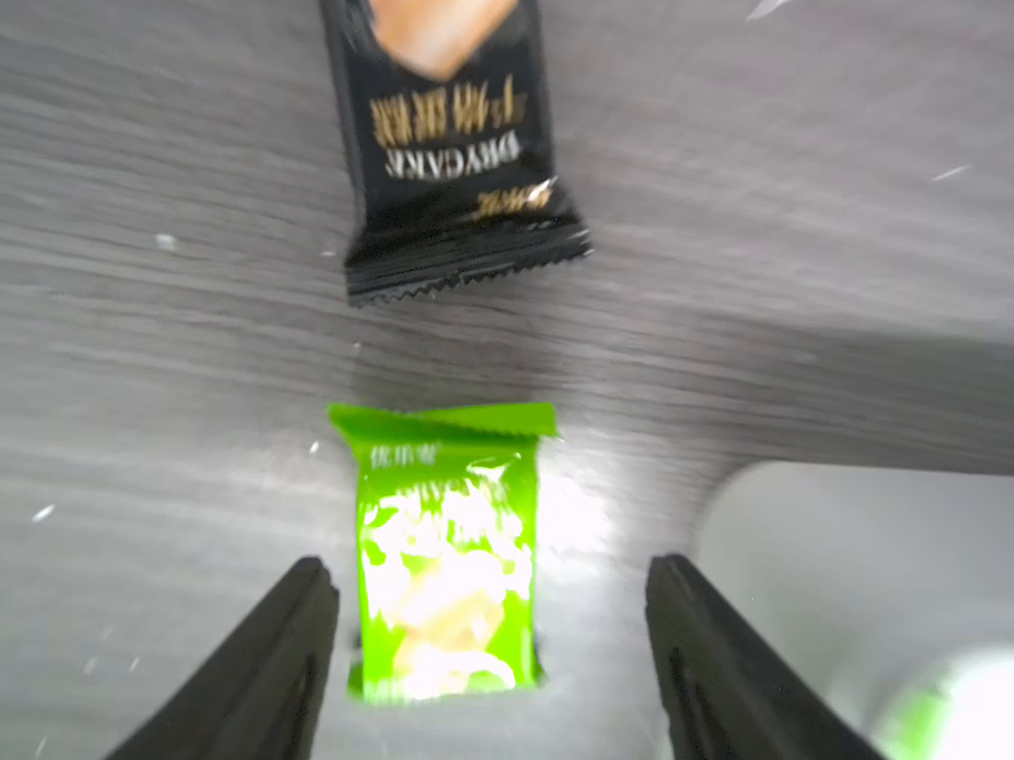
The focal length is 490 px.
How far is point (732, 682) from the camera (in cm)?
6.8
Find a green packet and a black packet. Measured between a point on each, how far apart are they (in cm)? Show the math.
Green packet: pixel (447, 555), depth: about 11.9 cm
Black packet: pixel (444, 93), depth: about 10.1 cm
Offset across the image: about 9.8 cm
Depth offset = 11.9 - 10.1 = 1.8 cm
Distance = sqrt(offset across the image^2 + depth offset^2) = sqrt(9.8^2 + 1.8^2) = 10.0 cm
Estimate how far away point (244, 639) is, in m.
0.07
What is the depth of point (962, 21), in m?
0.12
